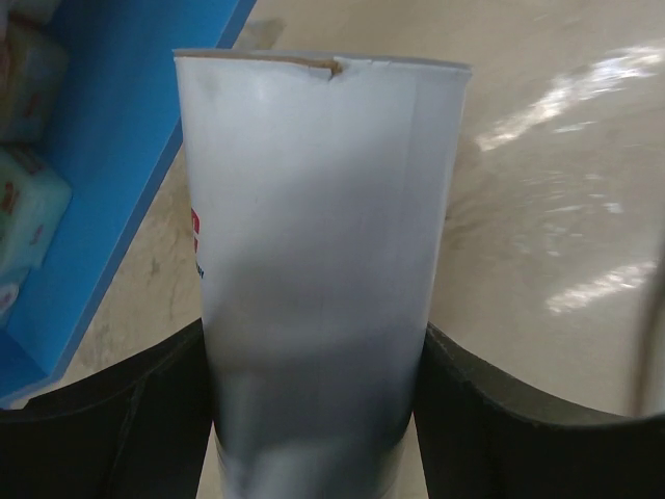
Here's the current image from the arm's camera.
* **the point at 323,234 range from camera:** 88 mm
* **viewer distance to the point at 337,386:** 93 mm
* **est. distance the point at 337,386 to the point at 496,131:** 146 mm
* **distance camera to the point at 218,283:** 100 mm
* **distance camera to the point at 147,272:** 272 mm
